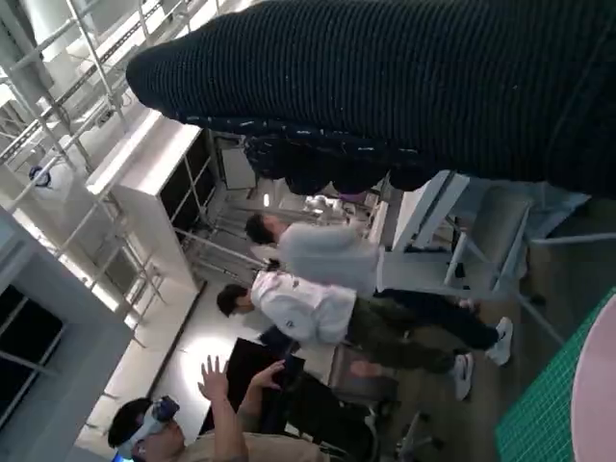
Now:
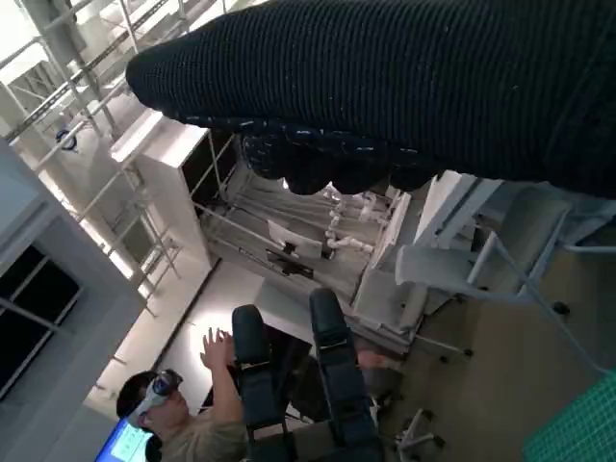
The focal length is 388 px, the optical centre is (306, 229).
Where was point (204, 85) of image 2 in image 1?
on the gripper
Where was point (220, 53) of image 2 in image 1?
on the gripper
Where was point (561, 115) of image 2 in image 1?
on the gripper
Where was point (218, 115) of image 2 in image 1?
on the gripper
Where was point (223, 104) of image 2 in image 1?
on the gripper
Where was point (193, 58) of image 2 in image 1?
on the gripper
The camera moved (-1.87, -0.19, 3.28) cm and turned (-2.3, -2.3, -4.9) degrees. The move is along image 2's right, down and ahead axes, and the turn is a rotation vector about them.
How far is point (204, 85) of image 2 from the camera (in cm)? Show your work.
In image 1: it moves with the camera, so can't triangulate
Depth ~ 9.0 cm
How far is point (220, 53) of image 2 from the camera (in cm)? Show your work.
In image 1: it moves with the camera, so can't triangulate
Depth ~ 8.7 cm
